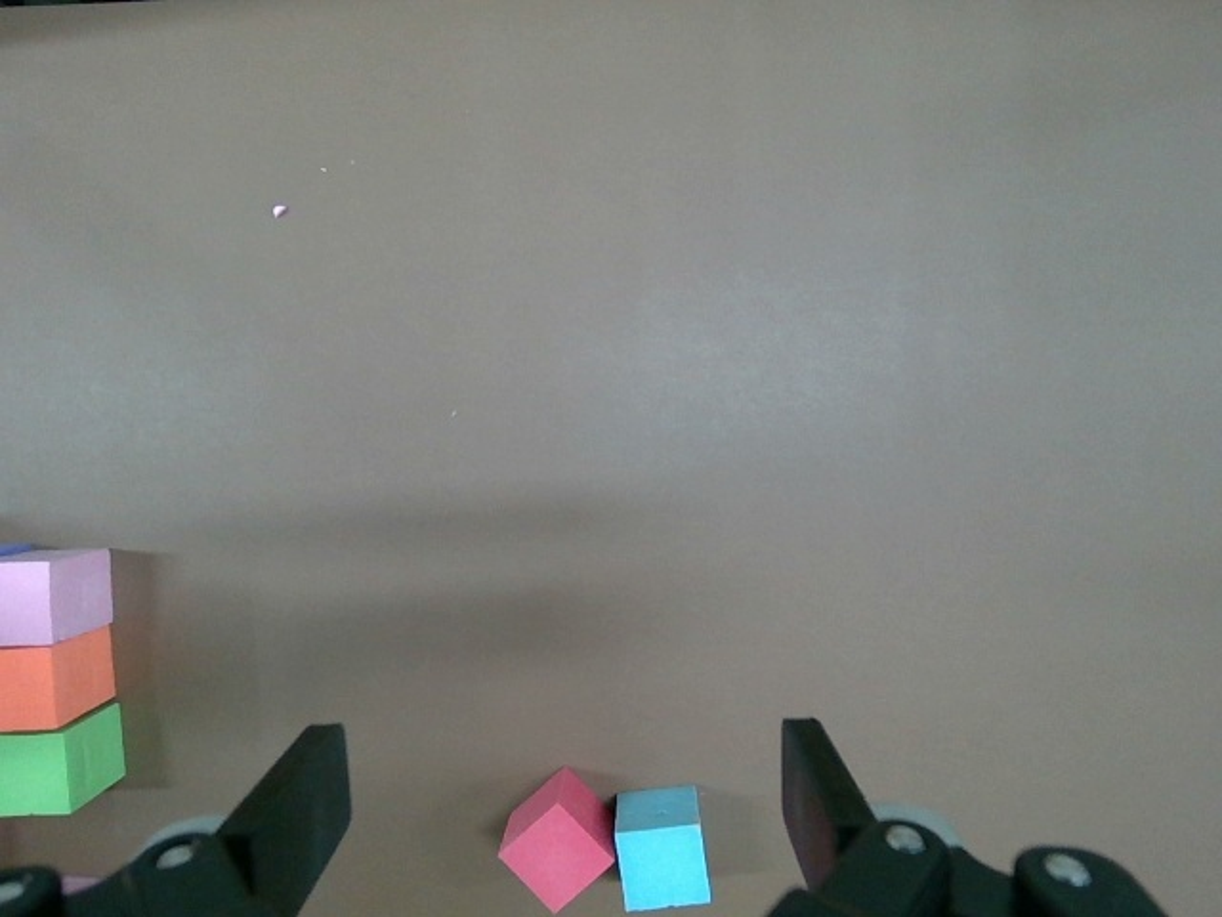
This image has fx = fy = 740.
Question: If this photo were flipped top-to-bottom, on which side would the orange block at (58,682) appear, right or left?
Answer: left

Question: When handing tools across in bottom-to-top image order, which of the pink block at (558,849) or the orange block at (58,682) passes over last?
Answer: the orange block

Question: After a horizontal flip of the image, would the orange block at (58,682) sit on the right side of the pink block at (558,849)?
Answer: yes

